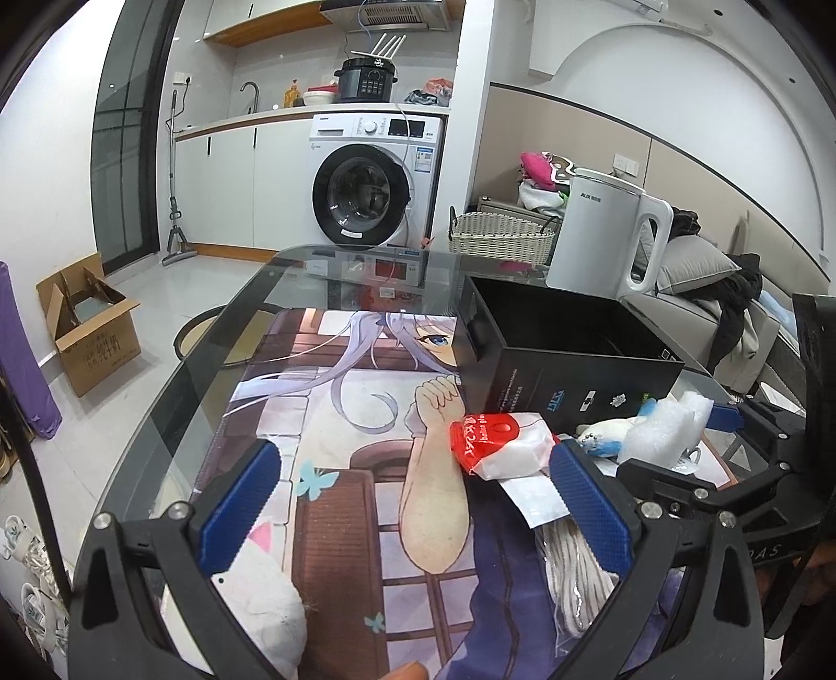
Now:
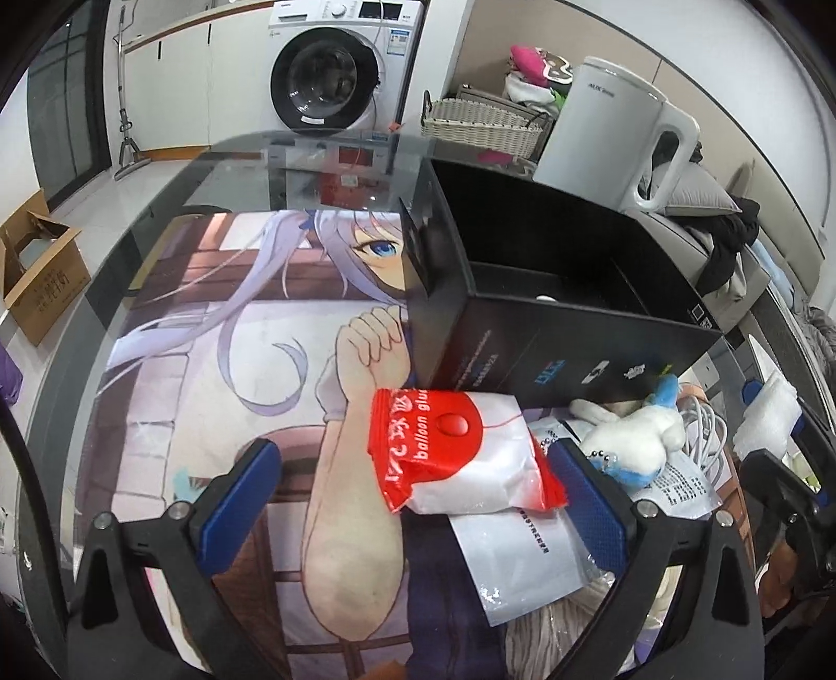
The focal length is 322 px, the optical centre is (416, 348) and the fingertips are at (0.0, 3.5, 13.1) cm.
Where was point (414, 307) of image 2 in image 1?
[464, 375]
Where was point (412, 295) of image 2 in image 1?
[462, 368]
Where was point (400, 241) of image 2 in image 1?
[450, 335]
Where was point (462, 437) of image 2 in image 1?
[508, 432]
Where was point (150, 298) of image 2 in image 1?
[266, 359]
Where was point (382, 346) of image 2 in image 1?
[445, 398]
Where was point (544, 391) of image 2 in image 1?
[556, 417]
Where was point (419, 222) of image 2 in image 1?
[467, 319]
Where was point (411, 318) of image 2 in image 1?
[463, 382]
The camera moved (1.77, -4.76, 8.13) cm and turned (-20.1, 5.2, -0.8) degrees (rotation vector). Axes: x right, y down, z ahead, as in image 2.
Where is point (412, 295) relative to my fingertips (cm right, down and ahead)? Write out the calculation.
Match in image 1: (462, 368)
Lens distortion: small
Without the rotation = (462, 368) rotated by (20.1, -5.2, 0.8) degrees = (434, 253)
Disparity in y = 253 − 295 = -42 px
Pixels from centre = 253 − 348 = -95 px
Depth = (focal length × move down − pixels from centre × move ahead) ÷ disparity = (322 × (-4.76) − (-95) × 8.13) ÷ (-42) = (-1532.72 − (-772.35)) ÷ (-42) = -760.37 ÷ (-42) = 18.1 cm
Right of the camera = (x − centre x) × depth ÷ focal length = (412 − 416) × 18.1 ÷ 322 = -0.2 cm
Down from the camera = (y − centre y) × depth ÷ focal length = (295 − 348) × 18.1 ÷ 322 = -3.0 cm
Offset = (right, down, depth) − fingertips = (-0.2, -3.0, 18.1) − (0.0, 3.5, 13.1) = (-0.2, -6.5, 5.0) cm
Between the fingers? no
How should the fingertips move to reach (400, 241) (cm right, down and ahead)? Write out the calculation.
Match in image 1: (450, 335)
Lens distortion: too large to triangulate
Depth by eye ≈ 22.9 cm
Right of the camera ≈ -1.2 cm
Down from the camera ≈ -7.9 cm
Offset = (right, down, depth) − fingertips = (-1.2, -7.9, 22.9) − (0.0, 3.5, 13.1) = (-1.2, -11.4, 9.8) cm
Between the fingers? no
